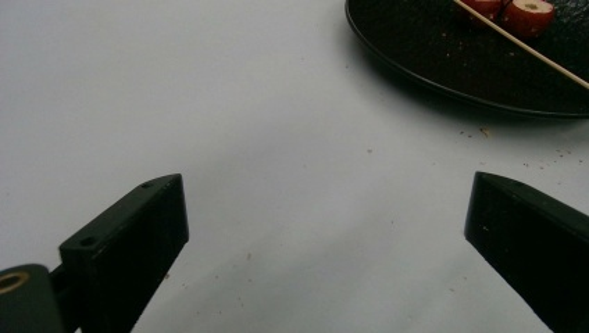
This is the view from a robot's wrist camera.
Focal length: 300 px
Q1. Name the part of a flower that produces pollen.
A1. The anther, which is part of the stamen, produces pollen.

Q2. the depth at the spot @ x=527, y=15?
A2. Approximately 20.6 cm.

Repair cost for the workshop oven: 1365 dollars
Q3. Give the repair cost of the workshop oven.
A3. The repair cost is 1365 dollars.

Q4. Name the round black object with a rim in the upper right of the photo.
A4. It is a black plate.

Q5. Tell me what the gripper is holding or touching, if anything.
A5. The gripper isn't holding or touching anything.

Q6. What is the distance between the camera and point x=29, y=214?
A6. Approximately 13.8 cm.

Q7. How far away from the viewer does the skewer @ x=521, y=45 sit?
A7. Approximately 20.2 cm.

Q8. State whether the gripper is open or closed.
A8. The gripper is open.

